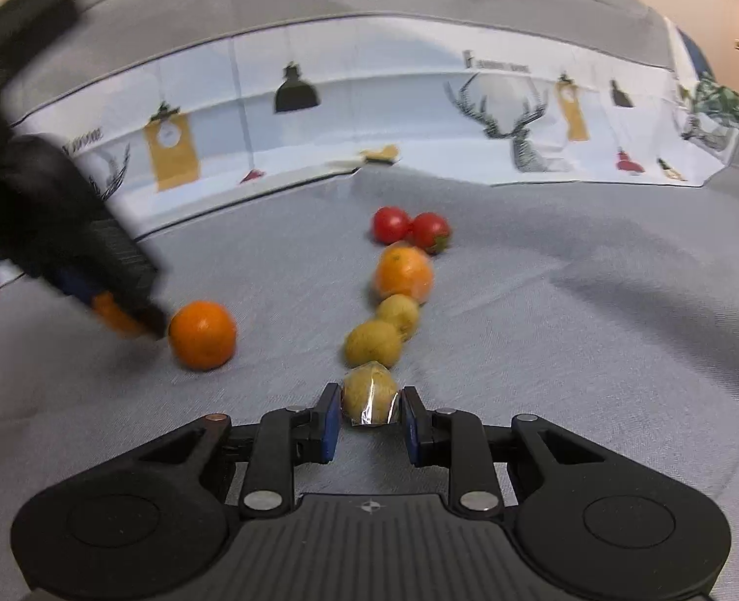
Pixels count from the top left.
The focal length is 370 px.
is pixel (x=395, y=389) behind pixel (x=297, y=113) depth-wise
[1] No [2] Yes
1

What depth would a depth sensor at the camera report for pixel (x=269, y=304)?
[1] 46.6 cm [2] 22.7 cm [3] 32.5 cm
2

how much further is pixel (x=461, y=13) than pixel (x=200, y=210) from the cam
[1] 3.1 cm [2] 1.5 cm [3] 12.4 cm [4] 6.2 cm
4

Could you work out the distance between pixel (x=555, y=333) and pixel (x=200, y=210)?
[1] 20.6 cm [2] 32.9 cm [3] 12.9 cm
2

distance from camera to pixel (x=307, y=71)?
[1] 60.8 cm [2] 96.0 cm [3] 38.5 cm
3

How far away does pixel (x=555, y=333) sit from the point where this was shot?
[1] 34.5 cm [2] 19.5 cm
2

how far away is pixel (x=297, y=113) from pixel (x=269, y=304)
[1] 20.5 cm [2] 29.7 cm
2

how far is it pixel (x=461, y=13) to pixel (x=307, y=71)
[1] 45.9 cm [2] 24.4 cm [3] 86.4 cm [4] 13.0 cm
2

